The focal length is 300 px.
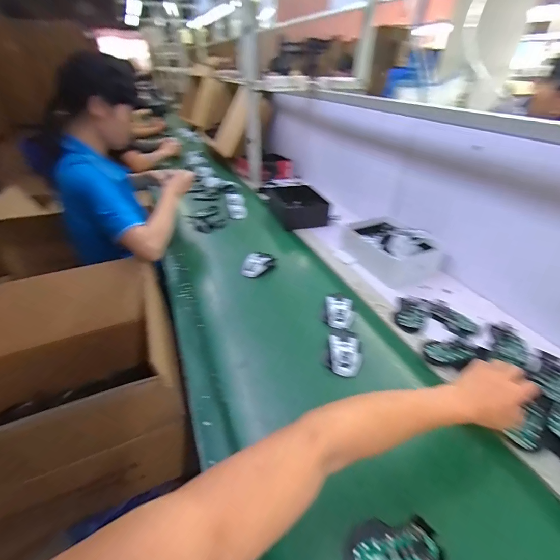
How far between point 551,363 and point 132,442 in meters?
0.835

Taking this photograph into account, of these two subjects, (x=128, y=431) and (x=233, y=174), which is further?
(x=233, y=174)

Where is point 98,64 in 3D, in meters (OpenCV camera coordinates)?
(-0.525, -0.622, 0.870)

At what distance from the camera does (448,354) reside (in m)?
0.611

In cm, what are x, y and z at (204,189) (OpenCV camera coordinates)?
(-34.7, -41.5, 138.4)

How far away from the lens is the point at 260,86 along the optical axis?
1274 millimetres

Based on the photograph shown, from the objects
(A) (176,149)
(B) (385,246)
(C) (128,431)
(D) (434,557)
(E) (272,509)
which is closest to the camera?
(E) (272,509)

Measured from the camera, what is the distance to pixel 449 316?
701 mm

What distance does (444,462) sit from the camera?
1.634 ft

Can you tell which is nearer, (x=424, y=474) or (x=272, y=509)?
(x=272, y=509)

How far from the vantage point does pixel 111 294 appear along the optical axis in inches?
48.65

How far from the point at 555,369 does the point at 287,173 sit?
4.314 ft

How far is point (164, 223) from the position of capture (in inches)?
32.93

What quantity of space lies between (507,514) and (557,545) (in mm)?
55

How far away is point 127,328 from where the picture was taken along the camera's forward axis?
0.788m

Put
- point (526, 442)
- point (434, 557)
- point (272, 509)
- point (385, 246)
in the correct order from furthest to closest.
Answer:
point (385, 246)
point (526, 442)
point (434, 557)
point (272, 509)

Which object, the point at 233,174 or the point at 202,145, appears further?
the point at 202,145

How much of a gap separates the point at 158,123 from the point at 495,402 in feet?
8.237

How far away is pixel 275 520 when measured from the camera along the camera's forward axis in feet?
0.844

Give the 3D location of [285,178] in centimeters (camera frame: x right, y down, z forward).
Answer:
(2.7, -51.7, 153.3)

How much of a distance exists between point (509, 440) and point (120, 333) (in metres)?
0.840

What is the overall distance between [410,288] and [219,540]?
0.737 metres

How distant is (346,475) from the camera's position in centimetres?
49.0
